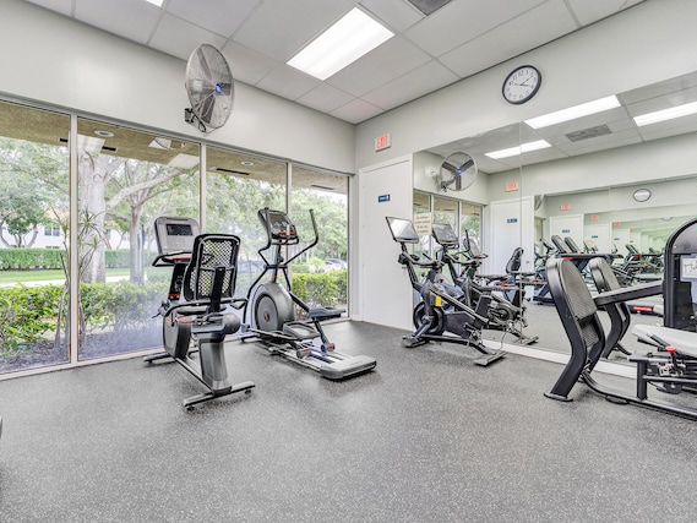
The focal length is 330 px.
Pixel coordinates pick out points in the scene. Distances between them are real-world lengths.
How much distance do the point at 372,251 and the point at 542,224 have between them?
8.12 ft

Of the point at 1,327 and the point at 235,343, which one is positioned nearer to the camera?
the point at 1,327

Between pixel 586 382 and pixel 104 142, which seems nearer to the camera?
pixel 586 382

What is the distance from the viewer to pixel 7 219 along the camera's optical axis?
299cm

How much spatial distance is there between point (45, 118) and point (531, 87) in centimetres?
512

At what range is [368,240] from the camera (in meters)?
5.64

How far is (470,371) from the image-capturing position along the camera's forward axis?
3.20 meters

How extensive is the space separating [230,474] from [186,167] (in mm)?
3598

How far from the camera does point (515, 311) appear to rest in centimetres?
364

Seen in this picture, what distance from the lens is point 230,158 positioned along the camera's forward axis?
449 cm

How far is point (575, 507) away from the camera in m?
1.45

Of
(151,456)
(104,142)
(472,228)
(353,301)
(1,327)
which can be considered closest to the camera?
(151,456)

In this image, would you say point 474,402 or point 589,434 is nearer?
point 589,434

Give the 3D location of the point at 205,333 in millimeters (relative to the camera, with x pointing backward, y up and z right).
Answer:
(-2474, -547, -1087)

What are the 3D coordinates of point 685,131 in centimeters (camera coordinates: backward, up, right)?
(-307, 119, 309)

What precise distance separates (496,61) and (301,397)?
169 inches

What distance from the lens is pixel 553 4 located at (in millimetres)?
3087

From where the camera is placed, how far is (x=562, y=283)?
2.53 meters

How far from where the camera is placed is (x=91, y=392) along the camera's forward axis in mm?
2658

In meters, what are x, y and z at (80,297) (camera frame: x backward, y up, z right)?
(-3.36, -0.37, -2.78)

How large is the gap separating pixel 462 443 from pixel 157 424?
1946 millimetres

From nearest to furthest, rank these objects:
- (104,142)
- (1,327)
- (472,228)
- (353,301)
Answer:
(1,327)
(104,142)
(472,228)
(353,301)

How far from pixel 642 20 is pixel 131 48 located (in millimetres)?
5066
